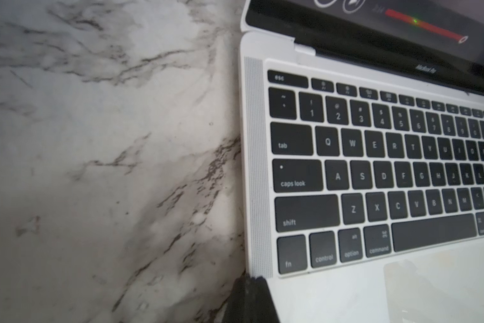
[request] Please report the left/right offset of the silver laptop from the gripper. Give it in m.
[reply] right 0.093
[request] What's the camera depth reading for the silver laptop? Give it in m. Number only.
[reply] 0.132
